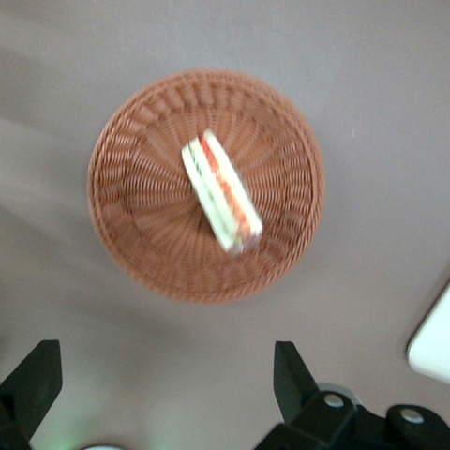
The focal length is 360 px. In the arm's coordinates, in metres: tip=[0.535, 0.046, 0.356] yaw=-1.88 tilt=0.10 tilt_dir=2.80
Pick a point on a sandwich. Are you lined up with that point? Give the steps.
Sandwich: at (220, 192)
Where the gripper would land: (187, 203)
Gap right in the image ~ 0.040 m
Gap up in the image ~ 0.026 m
Image right, in the arm's axes = (cos(yaw), sin(yaw)) = (cos(-1.88), sin(-1.88)) = (-0.304, -0.953)
Image up, in the arm's axes = (-sin(yaw), cos(yaw)) = (0.953, -0.304)
Move = gap right * image right + gap up * image up = 0.040 * (-0.304, -0.953) + 0.026 * (0.953, -0.304) = (0.013, -0.046) m
Goal = tip + move = (0.535, 0.046) + (0.013, -0.046) = (0.548, 0.000) m
Distance to move = sqrt(0.013**2 + (-0.046)**2) = 0.048 m
Lined up (within 0.02 m)? 0.048 >= 0.02, so no
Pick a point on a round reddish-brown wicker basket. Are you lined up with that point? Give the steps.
Round reddish-brown wicker basket: at (139, 206)
Where the gripper would land: (187, 203)
Gap right in the image ~ -0.065 m
Gap up in the image ~ -0.004 m
Image right, in the arm's axes = (cos(yaw), sin(yaw)) = (cos(-1.88), sin(-1.88)) = (-0.304, -0.953)
Image up, in the arm's axes = (-sin(yaw), cos(yaw)) = (0.953, -0.304)
Move = gap right * image right + gap up * image up = -0.065 * (-0.304, -0.953) + (-0.004) * (0.953, -0.304) = (0.016, 0.063) m
Goal = tip + move = (0.535, 0.046) + (0.016, 0.063) = (0.551, 0.109) m
Distance to move = sqrt(0.016**2 + 0.063**2) = 0.065 m
Lined up (within 0.02 m)? 0.065 >= 0.02, so no
